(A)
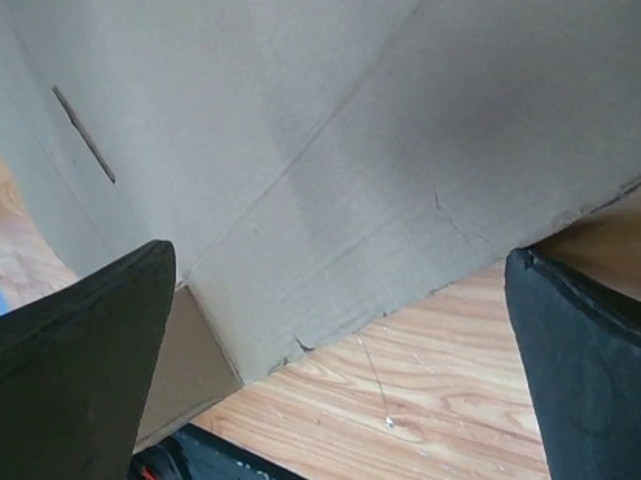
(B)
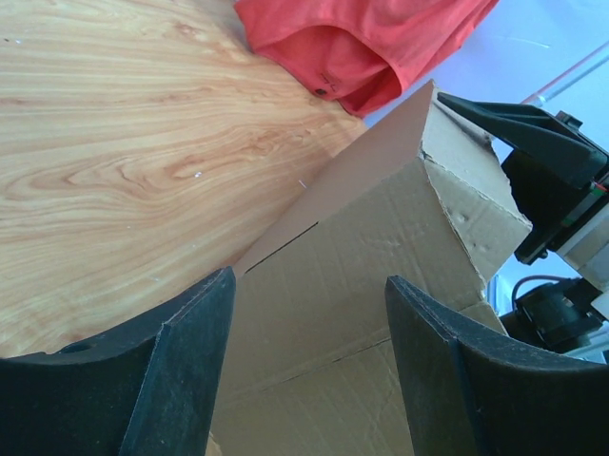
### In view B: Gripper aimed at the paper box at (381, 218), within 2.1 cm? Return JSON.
{"answer": false}

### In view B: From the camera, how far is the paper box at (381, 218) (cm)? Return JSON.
{"answer_cm": 15.5}

